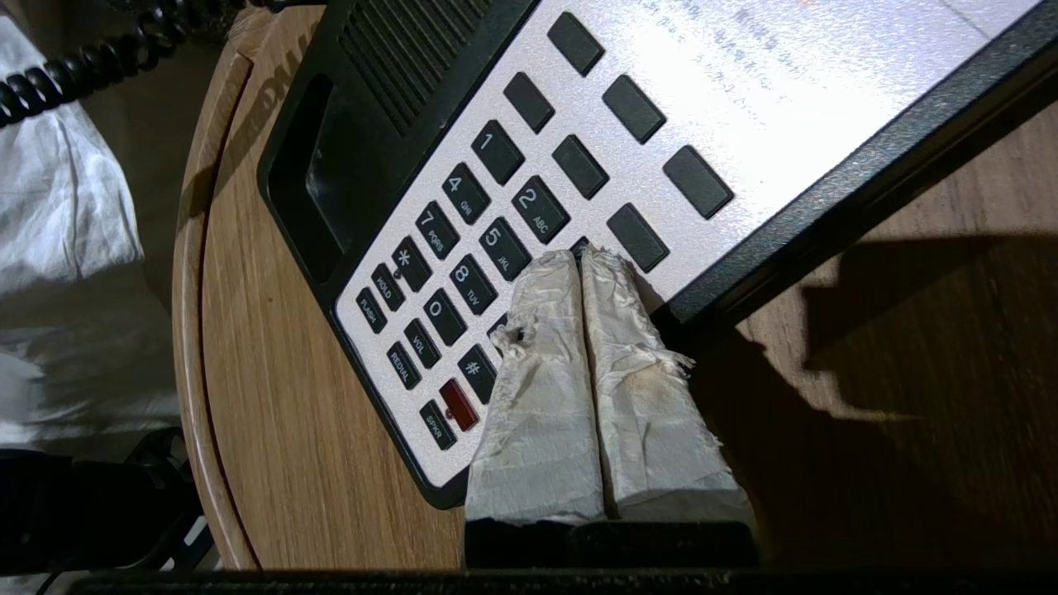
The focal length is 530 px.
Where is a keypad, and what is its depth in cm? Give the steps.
Pixel: (538, 207)
Edges: (523, 187), (557, 232)
Size in pixels = √((557 − 523)² + (232 − 187)²) = 56 px
Physical size ≈ 1.6 cm
Depth = focal length × physical size ÷ size in pixels = 530 × 1.6 ÷ 56 = 15.1 cm
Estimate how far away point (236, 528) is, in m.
0.277
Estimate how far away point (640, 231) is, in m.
0.127
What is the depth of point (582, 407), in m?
0.082
